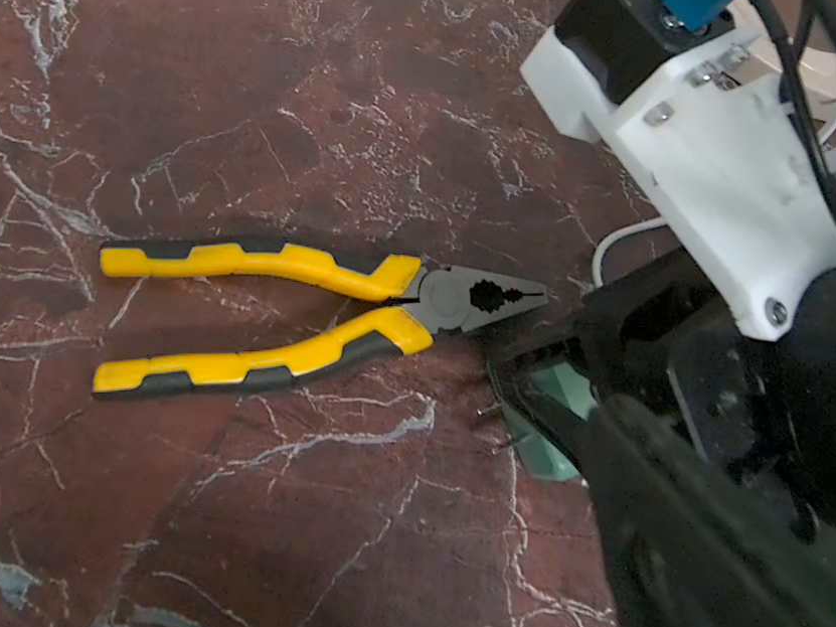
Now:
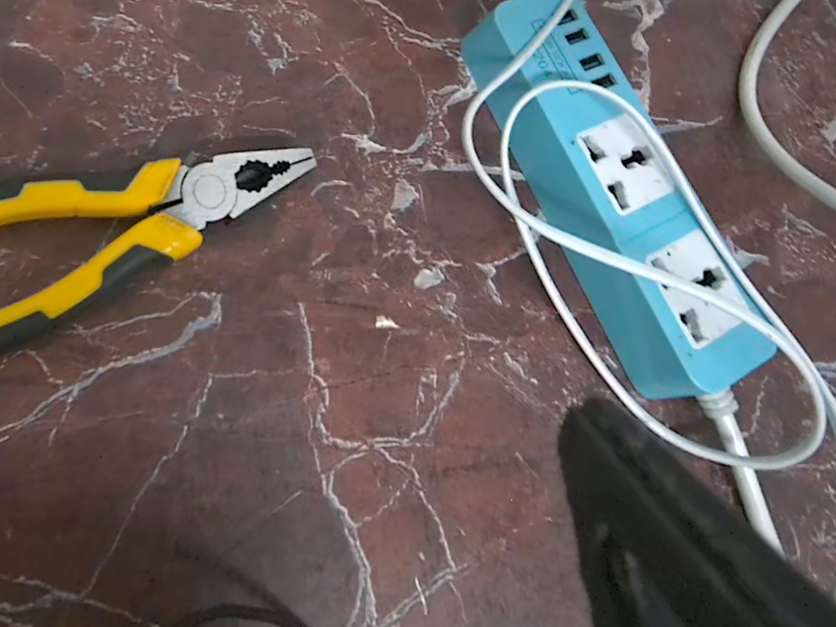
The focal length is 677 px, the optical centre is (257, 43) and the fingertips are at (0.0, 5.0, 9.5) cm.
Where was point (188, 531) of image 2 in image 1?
[379, 626]
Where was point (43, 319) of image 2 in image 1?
[286, 374]
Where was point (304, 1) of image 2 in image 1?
[544, 135]
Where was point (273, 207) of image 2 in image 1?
[496, 331]
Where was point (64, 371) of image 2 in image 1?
[289, 428]
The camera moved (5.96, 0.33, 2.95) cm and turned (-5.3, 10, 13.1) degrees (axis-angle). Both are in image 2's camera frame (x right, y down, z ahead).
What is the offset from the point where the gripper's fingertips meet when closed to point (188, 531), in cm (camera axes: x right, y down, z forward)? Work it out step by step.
Match in image 1: (379, 626)
Lens distortion: small
With the camera's turn undone = (379, 626) rotated by (5.3, -10, -13.1) degrees = (366, 485)
Shift in x = 366 − 188 = 178 px
Pixels from centre = 366 − 257 = 109 px
Depth = (focal length × move right − pixels from centre × move ahead) ÷ shift = (677 × 5.96 − 109 × 2.95) ÷ 178 = (4034.92 − 321.55) ÷ 178 = 3713.37 ÷ 178 = 20.9 cm
Right of the camera ≈ -2.1 cm
Down from the camera ≈ 14.2 cm
Offset = (right, down, depth) − fingertips = (-2.1, 14.2, 20.9) − (0.0, 5.0, 9.5) = (-2.1, 9.2, 11.4) cm
Between the fingers? no
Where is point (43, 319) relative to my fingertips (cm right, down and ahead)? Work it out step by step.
Match in image 1: (286, 374)
Lens distortion: small
With the camera's turn undone = (286, 374) rotated by (5.3, -10, -13.1) degrees = (234, 298)
Shift in x = 234 − 43 = 191 px
Pixels from centre = 234 − 257 = -23 px
Depth = (focal length × move right − pixels from centre × move ahead) ÷ shift = (677 × 5.96 − (-23) × 2.95) ÷ 191 = (4034.92 − (-67.85)) ÷ 191 = 4102.77 ÷ 191 = 21.5 cm
Right of the camera ≈ -6.8 cm
Down from the camera ≈ 8.2 cm
Offset = (right, down, depth) − fingertips = (-6.8, 8.2, 21.5) − (0.0, 5.0, 9.5) = (-6.8, 3.2, 12.0) cm
Between the fingers? no
